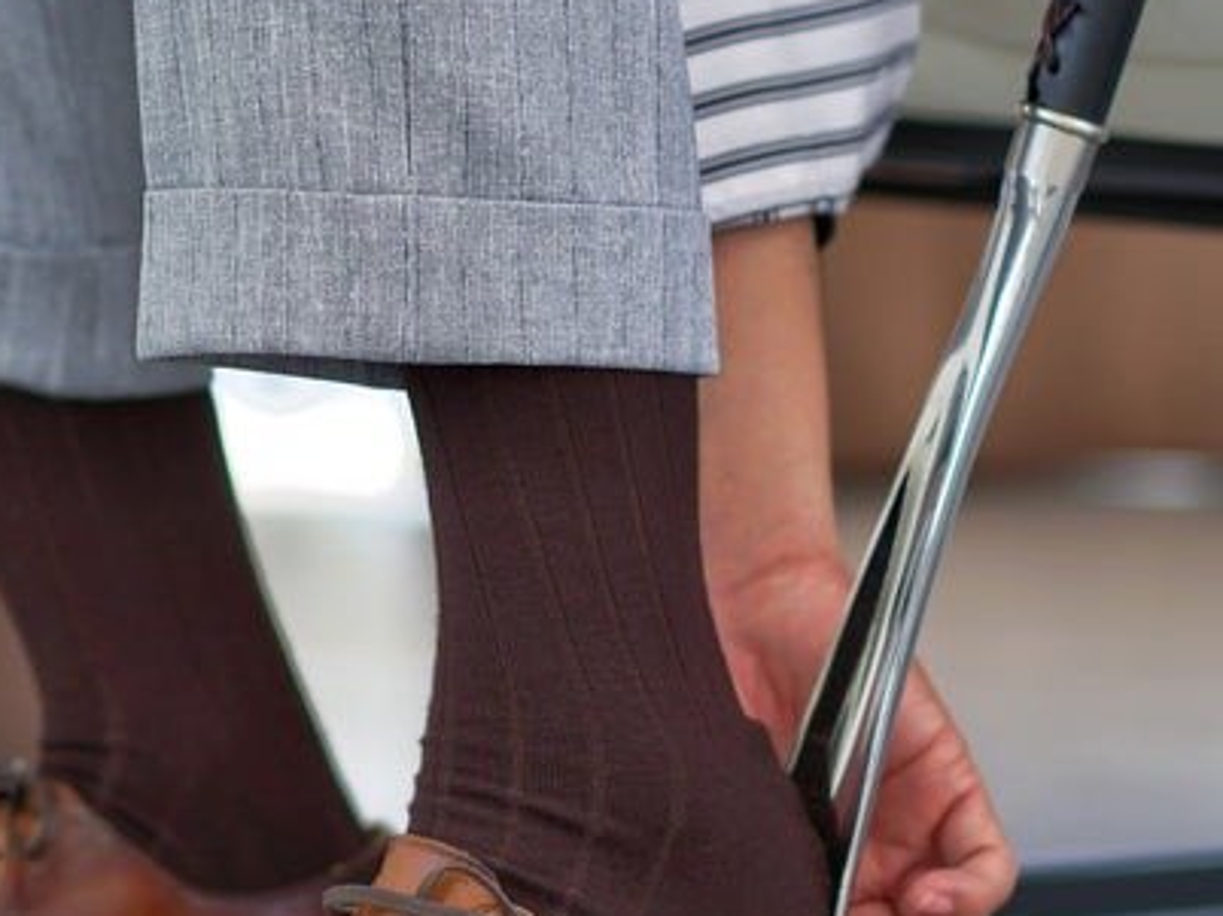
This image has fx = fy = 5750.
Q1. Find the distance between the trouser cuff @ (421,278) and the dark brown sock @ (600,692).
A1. roughly 13.0 centimeters

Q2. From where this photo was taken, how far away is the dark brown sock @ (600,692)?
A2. roughly 158.1 centimeters

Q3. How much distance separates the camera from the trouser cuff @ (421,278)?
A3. roughly 153.6 centimeters

